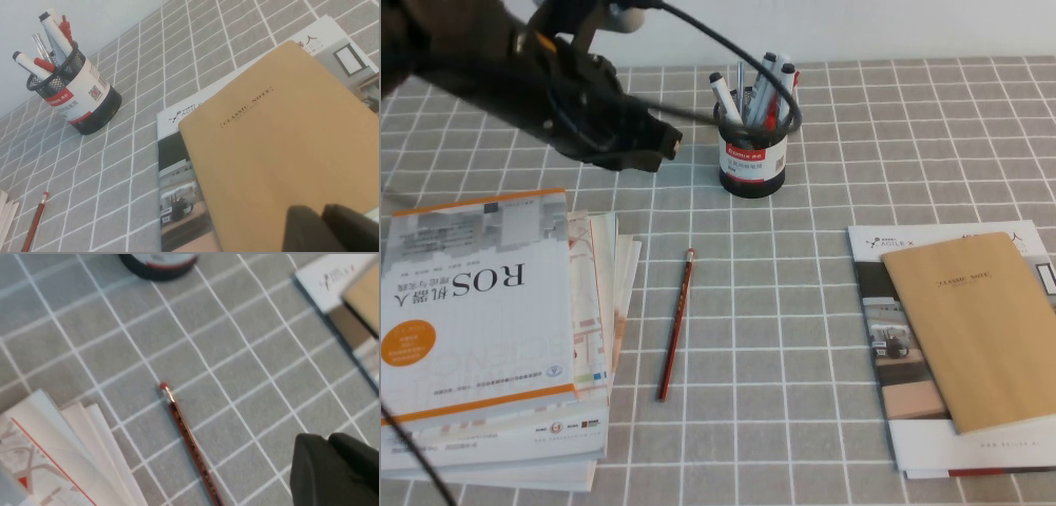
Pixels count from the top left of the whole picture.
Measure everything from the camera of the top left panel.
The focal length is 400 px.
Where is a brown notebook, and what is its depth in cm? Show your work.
Location: (266, 146)
Edges: (204, 196), (364, 105)
Apparent size = sqrt((364 - 204)^2 + (196 - 105)^2) = 184 px
Physical size: about 13.8 cm
Distance = focal length * physical size / apparent size = 400 * 13.8 / 184 = 30.0 cm
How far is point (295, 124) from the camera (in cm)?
31.9
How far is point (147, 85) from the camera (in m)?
0.559
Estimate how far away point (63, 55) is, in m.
0.516
